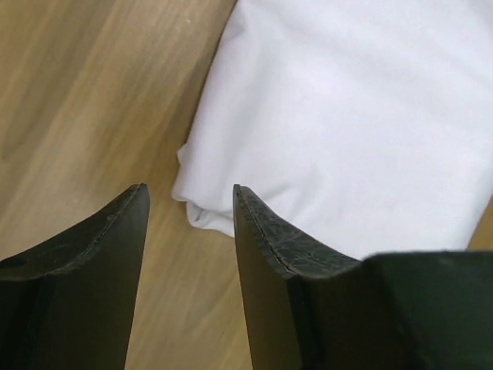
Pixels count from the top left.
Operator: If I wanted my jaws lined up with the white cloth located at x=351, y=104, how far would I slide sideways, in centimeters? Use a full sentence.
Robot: The lateral offset of the white cloth located at x=351, y=104 from the gripper fingertips is 9.4 centimeters right.
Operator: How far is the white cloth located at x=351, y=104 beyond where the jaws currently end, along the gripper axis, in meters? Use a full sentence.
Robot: Measured along the approach axis, the fingertips are short of the white cloth located at x=351, y=104 by 0.079 meters.
